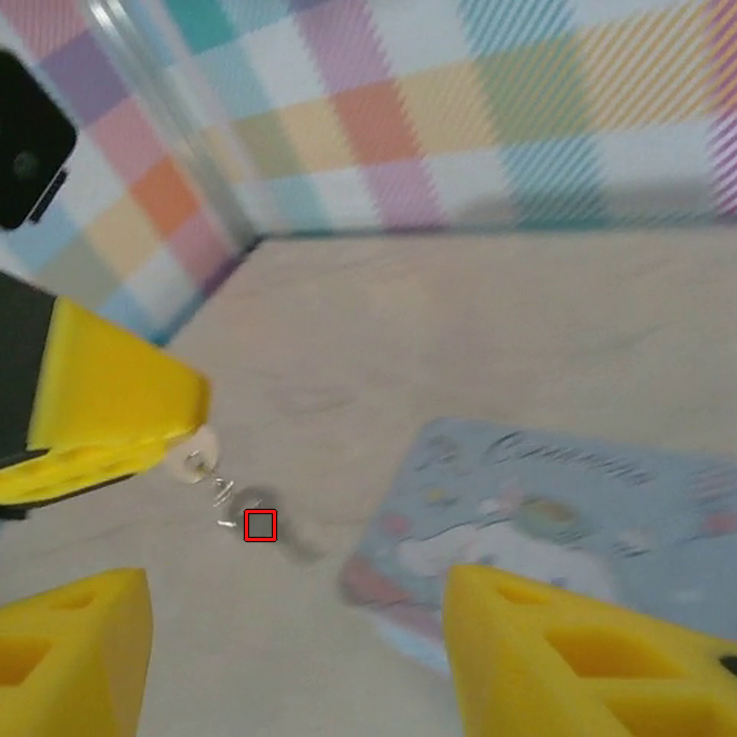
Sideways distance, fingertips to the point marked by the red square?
From here, 24 mm to the left.
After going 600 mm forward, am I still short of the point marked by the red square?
No.
